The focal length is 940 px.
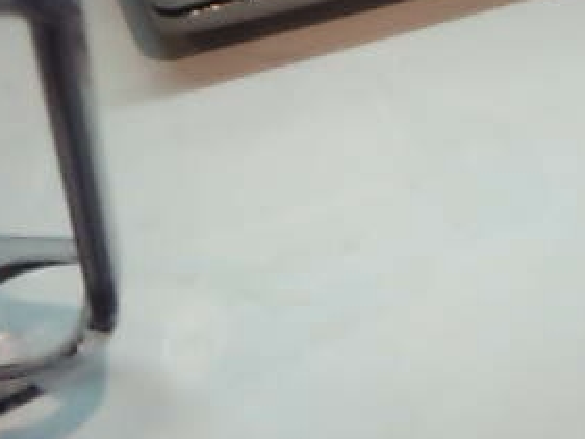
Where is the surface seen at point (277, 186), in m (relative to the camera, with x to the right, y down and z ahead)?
(-0.003, -0.007, 0.196)

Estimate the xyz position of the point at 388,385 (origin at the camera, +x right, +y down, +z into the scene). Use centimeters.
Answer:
(1.7, 2.9, 16.7)

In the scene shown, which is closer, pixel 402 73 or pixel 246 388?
pixel 246 388

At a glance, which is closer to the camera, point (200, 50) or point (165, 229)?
point (165, 229)

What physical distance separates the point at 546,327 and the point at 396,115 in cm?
6.0

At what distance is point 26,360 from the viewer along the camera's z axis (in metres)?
0.17

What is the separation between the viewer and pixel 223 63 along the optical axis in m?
0.22

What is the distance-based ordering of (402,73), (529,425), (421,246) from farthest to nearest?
(402,73), (421,246), (529,425)

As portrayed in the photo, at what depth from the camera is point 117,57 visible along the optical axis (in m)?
0.22

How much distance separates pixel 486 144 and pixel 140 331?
8.2cm

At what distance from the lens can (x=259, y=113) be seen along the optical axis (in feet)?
0.68

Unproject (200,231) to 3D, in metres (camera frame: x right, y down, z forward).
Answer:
(-0.018, 0.002, 0.189)

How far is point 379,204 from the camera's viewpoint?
0.19 metres

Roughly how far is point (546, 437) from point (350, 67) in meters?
0.10

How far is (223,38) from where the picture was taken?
8.82 inches

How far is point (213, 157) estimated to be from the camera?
0.660 ft

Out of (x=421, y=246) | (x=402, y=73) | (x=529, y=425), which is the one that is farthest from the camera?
(x=402, y=73)

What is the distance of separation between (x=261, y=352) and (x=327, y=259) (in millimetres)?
24

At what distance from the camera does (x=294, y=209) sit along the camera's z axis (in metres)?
0.19

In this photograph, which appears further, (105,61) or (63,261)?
(105,61)

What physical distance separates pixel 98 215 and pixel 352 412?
0.200 ft

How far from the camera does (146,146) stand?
0.20 meters

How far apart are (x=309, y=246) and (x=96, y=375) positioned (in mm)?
46
